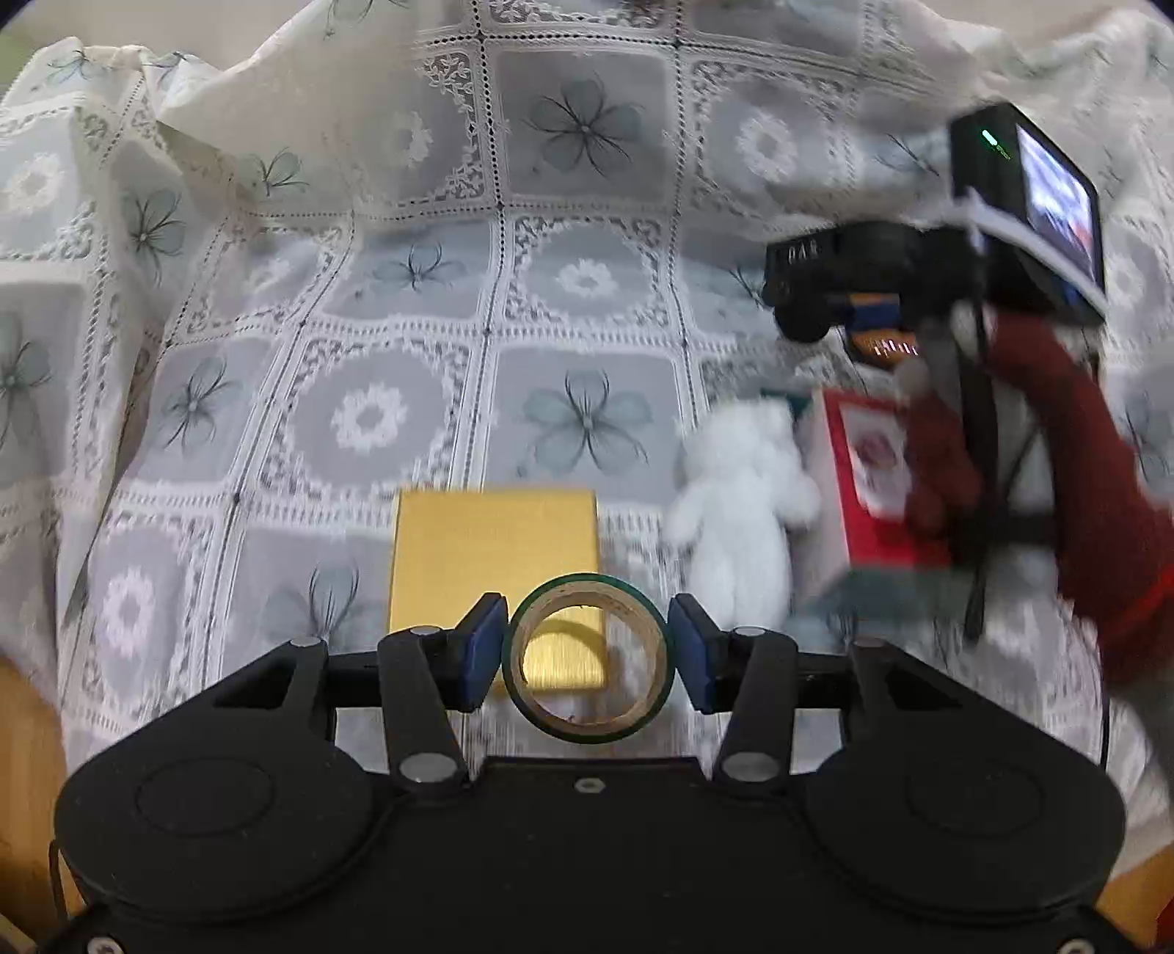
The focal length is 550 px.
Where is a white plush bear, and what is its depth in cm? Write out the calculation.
Location: (742, 505)
Opposite edges: (678, 492), (805, 528)
Apparent size = sqrt((805 - 678)**2 + (528 - 492)**2) = 132 px
Actual size ~ 6.3 cm
Depth = focal length * actual size / apparent size = 550 * 6.3 / 132 = 26.2 cm
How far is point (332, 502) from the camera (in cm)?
26.0
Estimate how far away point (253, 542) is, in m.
0.24
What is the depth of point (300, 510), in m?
0.25
